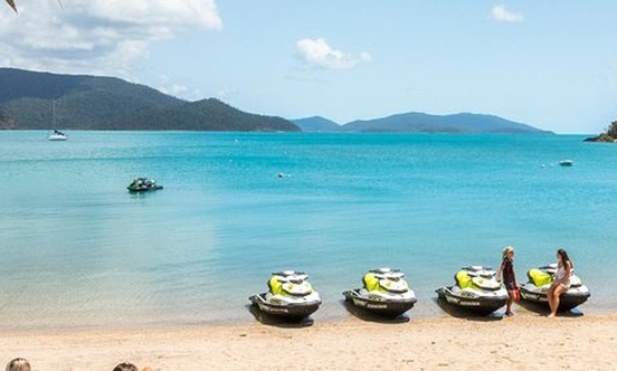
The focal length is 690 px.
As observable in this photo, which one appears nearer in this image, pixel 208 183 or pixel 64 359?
pixel 64 359

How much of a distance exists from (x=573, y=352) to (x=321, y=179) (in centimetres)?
4548

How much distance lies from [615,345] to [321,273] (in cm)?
911

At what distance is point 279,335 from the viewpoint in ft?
39.5

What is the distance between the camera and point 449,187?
49.2 meters

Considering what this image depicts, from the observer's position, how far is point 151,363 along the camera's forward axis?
998 cm

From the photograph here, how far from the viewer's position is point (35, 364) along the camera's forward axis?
1015cm

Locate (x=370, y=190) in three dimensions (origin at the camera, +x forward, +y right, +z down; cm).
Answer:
(4569, 410, 33)

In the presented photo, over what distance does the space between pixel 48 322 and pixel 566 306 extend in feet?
33.8

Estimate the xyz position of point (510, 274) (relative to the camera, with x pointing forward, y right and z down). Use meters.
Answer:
(13.59, 3.98, 1.75)

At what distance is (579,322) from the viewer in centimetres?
1281

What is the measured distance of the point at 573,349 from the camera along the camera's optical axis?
33.4 ft

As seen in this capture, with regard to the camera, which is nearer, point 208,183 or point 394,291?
point 394,291

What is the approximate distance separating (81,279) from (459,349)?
11.1 m

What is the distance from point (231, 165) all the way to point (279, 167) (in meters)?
5.36

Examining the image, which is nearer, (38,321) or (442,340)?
(442,340)

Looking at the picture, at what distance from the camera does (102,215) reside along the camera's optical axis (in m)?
32.0

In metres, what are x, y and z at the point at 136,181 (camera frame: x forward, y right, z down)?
(43.30, -10.67, -0.25)

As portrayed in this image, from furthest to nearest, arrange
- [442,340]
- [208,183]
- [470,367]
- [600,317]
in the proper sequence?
[208,183]
[600,317]
[442,340]
[470,367]

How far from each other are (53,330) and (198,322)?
2761 mm

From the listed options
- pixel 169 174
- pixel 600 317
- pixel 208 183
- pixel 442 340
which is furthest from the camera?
pixel 169 174

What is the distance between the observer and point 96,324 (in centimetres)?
1373

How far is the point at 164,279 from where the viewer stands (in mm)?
17679
